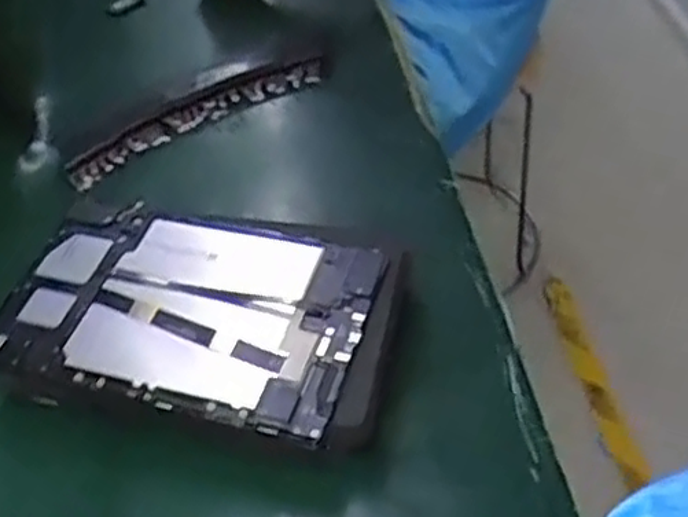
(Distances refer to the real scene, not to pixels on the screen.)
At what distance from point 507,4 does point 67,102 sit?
579 mm

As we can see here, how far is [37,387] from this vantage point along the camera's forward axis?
534 mm

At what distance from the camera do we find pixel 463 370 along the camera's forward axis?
0.575 metres

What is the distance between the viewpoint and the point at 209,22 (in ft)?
3.099

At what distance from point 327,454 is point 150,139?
1.188ft

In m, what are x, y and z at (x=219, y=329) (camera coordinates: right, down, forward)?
(-0.079, 0.045, 0.536)

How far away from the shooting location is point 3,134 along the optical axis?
0.752 m

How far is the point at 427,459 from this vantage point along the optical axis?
0.526 meters

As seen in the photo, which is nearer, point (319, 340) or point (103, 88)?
point (319, 340)

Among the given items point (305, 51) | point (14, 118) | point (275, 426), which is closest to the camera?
point (275, 426)

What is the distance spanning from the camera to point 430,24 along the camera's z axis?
1.049 meters

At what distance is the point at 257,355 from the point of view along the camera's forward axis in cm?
52.2

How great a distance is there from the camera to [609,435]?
135.0 cm

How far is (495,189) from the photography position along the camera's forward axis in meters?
1.704

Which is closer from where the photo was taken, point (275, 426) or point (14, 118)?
point (275, 426)

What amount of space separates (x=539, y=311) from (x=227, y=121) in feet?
2.874

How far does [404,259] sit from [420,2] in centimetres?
54.2

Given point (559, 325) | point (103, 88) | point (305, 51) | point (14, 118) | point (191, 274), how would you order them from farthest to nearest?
point (559, 325), point (103, 88), point (305, 51), point (14, 118), point (191, 274)

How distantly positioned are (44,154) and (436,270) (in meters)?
0.365

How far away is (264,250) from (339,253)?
53mm

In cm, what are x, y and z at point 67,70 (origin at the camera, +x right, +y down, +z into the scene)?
(-36.3, -24.6, 111.1)

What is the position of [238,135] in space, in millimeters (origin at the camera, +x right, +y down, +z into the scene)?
(-97, -113, 778)

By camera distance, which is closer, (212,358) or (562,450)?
(212,358)
